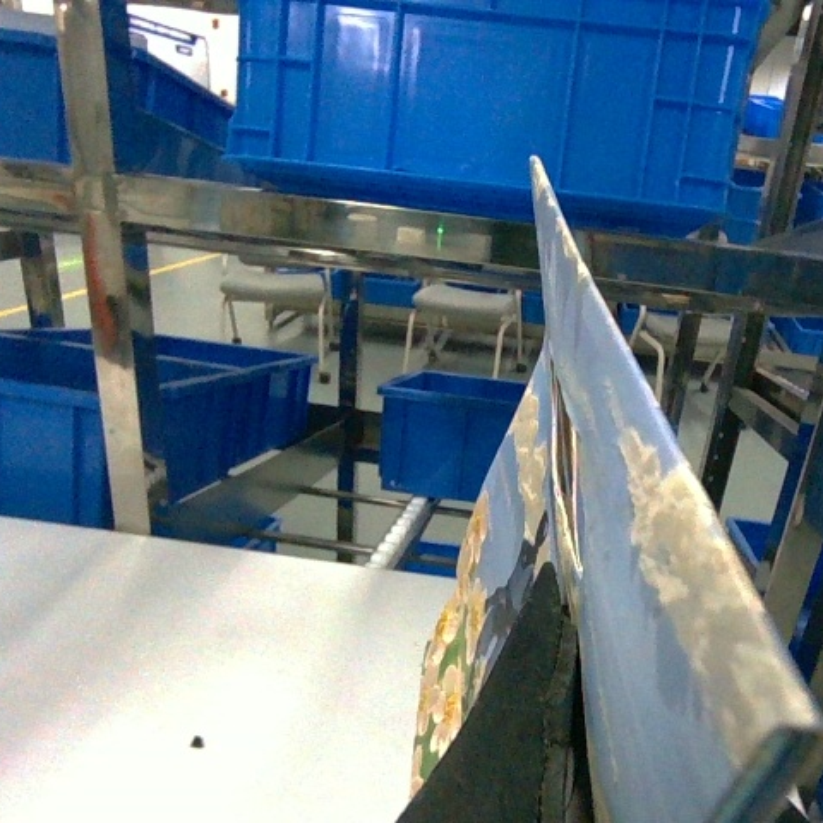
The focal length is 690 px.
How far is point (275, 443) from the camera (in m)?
1.263
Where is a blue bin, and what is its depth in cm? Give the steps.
Position in the image: (417, 103)
Endpoints: (235, 118), (738, 118)
Span in pixels = 738 - 235 = 503 px
True span ~ 39.5 cm
Depth = focal length * true span / span in pixels = 690 * 39.5 / 503 = 54.2 cm
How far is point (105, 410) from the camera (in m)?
0.652
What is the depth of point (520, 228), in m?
0.545
